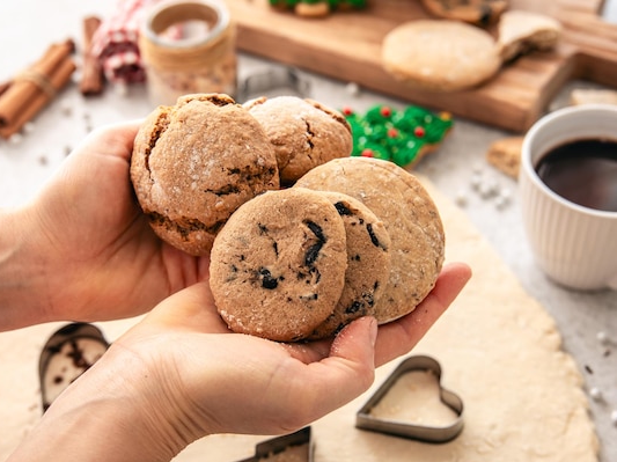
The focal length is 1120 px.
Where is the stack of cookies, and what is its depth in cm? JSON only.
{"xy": [286, 215], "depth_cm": 52.2}
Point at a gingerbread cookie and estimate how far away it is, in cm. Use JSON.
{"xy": [397, 221], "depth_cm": 54.5}
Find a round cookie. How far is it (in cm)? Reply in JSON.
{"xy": [199, 168], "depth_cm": 54.4}
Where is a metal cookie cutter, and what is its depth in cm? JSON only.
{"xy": [408, 426], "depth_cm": 61.7}
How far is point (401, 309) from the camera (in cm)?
53.6
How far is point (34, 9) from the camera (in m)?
0.992
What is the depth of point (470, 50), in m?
0.800
